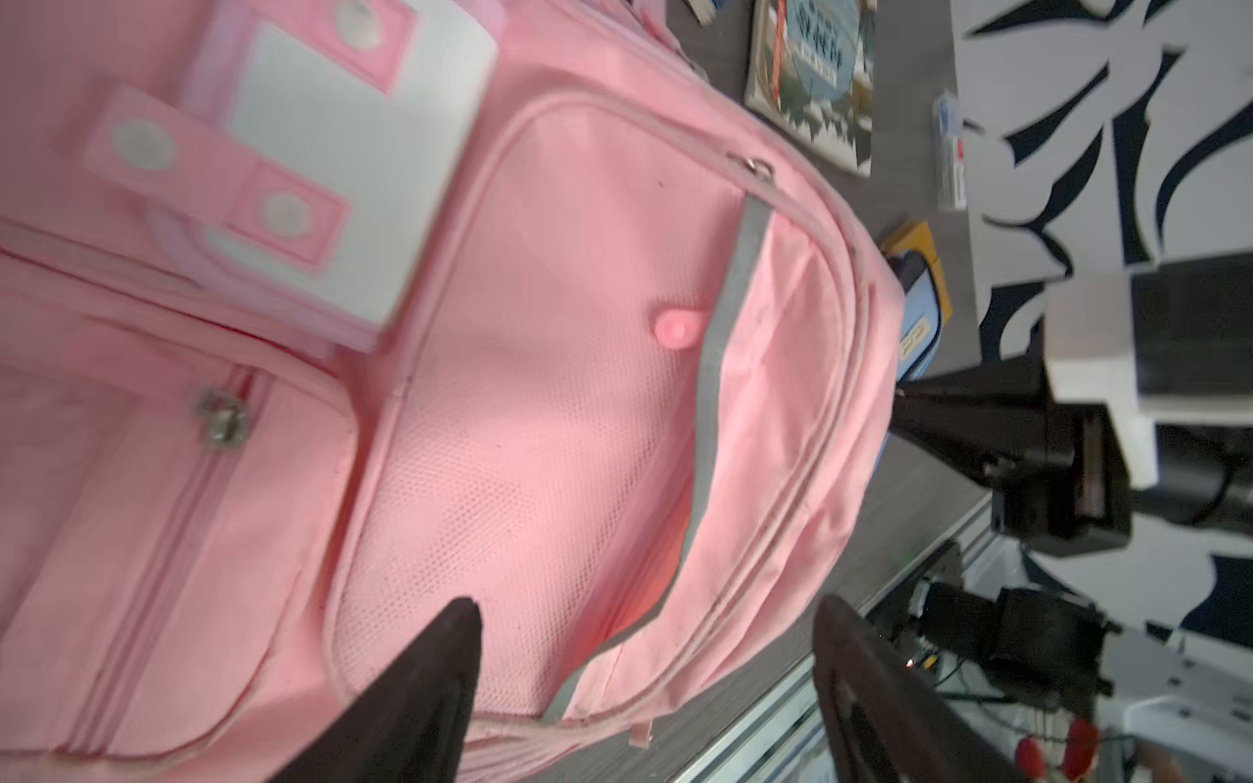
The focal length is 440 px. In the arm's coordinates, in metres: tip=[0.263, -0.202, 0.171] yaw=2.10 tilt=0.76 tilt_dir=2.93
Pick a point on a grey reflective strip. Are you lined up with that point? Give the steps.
Grey reflective strip: pixel (754, 218)
Spot straight below the gripper: (514, 531)
Gap right in the image ≈ 0.075 m
Gap up in the image ≈ 0.112 m
Image right, in the arm's axes = (cos(yaw), sin(yaw)) = (cos(2.10), sin(2.10)) = (-0.505, 0.863)
Image up, in the arm's axes = (-sin(yaw), cos(yaw)) = (-0.863, -0.505)
Move = gap right × image right + gap up × image up = 0.075 × (-0.505, 0.863) + 0.112 × (-0.863, -0.505) = (-0.135, 0.008) m
New position = tip + move = (0.263, -0.202) + (-0.135, 0.008) = (0.128, -0.194) m
Length of the move = √((-0.135)² + 0.008²) = 0.135 m
Lined up (within 0.02 m)? 0.135 ≥ 0.02, so no
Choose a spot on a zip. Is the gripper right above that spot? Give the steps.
Zip: pixel (228, 406)
Spot straight below the gripper: (514, 531)
Gap right in the image ≈ -0.084 m
Gap up in the image ≈ 0.045 m
Image right, in the arm's axes = (cos(yaw), sin(yaw)) = (cos(2.10), sin(2.10)) = (-0.505, 0.863)
Image up, in the arm's axes = (-sin(yaw), cos(yaw)) = (-0.863, -0.505)
Move = gap right × image right + gap up × image up = -0.084 × (-0.505, 0.863) + 0.045 × (-0.863, -0.505) = (0.004, -0.095) m
New position = tip + move = (0.263, -0.202) + (0.004, -0.095) = (0.267, -0.297) m
Length of the move = √(0.004² + (-0.095)²) = 0.095 m
Lined up (within 0.02 m)? 0.095 ≥ 0.02, so no
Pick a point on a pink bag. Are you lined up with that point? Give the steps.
Pink bag: pixel (450, 319)
Spot straight below the gripper: (514, 531)
Gap right in the image ≈ -0.025 m
Gap up in the image ≈ 0.074 m
Image right, in the arm's axes = (cos(yaw), sin(yaw)) = (cos(2.10), sin(2.10)) = (-0.505, 0.863)
Image up, in the arm's axes = (-sin(yaw), cos(yaw)) = (-0.863, -0.505)
Move = gap right × image right + gap up × image up = -0.025 × (-0.505, 0.863) + 0.074 × (-0.863, -0.505) = (-0.051, -0.059) m
New position = tip + move = (0.263, -0.202) + (-0.051, -0.059) = (0.212, -0.261) m
Length of the move = √((-0.051)² + (-0.059)²) = 0.078 m
Lined up (within 0.02 m)? 0.078 ≥ 0.02, so no
